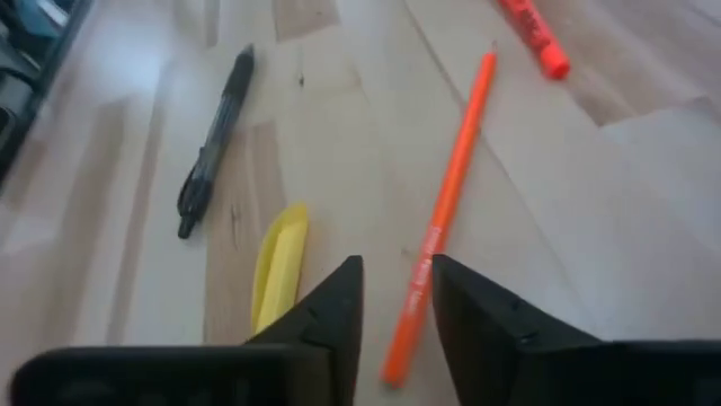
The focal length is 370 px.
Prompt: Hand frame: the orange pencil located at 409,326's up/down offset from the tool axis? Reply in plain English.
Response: For the arm to point straight at the orange pencil located at 409,326, its up/down shift in the gripper's own frame is 2.6 centimeters down.

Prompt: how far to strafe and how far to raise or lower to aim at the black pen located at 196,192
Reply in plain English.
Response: Aligning the claw with the black pen located at 196,192 in the end effector's frame takes 8.9 centimeters to the left and 0.0 centimeters up.

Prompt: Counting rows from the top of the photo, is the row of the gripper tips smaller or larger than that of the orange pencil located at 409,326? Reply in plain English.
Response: The row number is smaller for the gripper tips.

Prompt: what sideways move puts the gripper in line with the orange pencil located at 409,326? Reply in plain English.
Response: For the fingers to line up with the orange pencil located at 409,326, the hand should shift 0.6 centimeters to the right.

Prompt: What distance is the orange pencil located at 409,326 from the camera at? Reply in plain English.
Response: The estimated depth of the orange pencil located at 409,326 from the camera is 12.4 centimeters.

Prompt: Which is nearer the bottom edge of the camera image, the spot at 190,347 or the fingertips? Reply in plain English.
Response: The spot at 190,347 is closer to the bottom edge than the fingertips.

